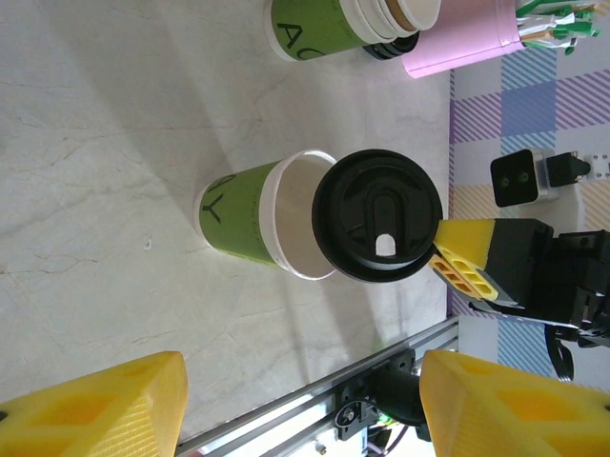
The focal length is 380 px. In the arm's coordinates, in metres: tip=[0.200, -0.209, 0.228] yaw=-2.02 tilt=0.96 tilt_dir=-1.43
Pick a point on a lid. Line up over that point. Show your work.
Lid: pixel (376, 194)
Where the gripper would land: (41, 293)
Error right in the image: about 0.142 m
Error up in the image: about 0.061 m
Image right, in the arm's axes = (cos(yaw), sin(yaw)) = (cos(-2.02), sin(-2.02)) = (-0.434, -0.901)
Image up, in the arm's axes = (-sin(yaw), cos(yaw)) = (0.901, -0.434)
Move = error right * image right + error up * image up = 0.142 * (-0.434, -0.901) + 0.061 * (0.901, -0.434) = (-0.007, -0.154) m
New position = tip + move = (0.200, -0.209) + (-0.007, -0.154) = (0.193, -0.363) m
Length of the move = sqrt((-0.007)^2 + (-0.154)^2) = 0.154 m
Lined up to begin with (within 0.02 m)? 0.154 >= 0.02, so no
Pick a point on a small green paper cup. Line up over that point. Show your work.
Small green paper cup: pixel (253, 213)
Where the gripper would land: (41, 293)
Error right in the image: about 0.092 m
Error up in the image: about 0.050 m
Image right, in the arm's axes = (cos(yaw), sin(yaw)) = (cos(-2.02), sin(-2.02)) = (-0.434, -0.901)
Image up, in the arm's axes = (-sin(yaw), cos(yaw)) = (0.901, -0.434)
Move = error right * image right + error up * image up = 0.092 * (-0.434, -0.901) + 0.050 * (0.901, -0.434) = (0.005, -0.105) m
New position = tip + move = (0.200, -0.209) + (0.005, -0.105) = (0.205, -0.314) m
Length of the move = sqrt(0.005^2 + (-0.105)^2) = 0.105 m
Lined up to begin with (within 0.02 m)? 0.105 >= 0.02, so no
